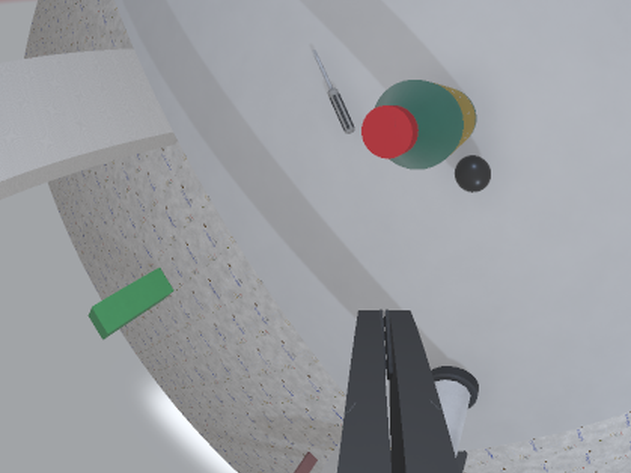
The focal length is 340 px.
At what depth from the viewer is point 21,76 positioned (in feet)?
3.627

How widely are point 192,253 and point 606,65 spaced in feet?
7.417

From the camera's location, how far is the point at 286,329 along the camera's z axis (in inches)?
76.47

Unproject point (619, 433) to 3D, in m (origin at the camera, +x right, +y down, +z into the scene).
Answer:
(1.569, 1.089, 1.060)

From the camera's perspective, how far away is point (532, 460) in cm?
141.0

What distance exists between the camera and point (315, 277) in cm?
51.8

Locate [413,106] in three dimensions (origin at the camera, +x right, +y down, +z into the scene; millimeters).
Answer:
(58, -80, 190)

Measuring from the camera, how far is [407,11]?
1.014 ft

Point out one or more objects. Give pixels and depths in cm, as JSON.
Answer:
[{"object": "screwdriver", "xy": [336, 100], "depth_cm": 38.0}, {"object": "bottle", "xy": [431, 116], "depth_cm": 19.2}, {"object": "ball", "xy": [473, 173], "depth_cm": 30.6}]

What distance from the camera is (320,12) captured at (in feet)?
1.181

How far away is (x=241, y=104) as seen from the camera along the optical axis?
471 millimetres

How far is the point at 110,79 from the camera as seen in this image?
150.7cm
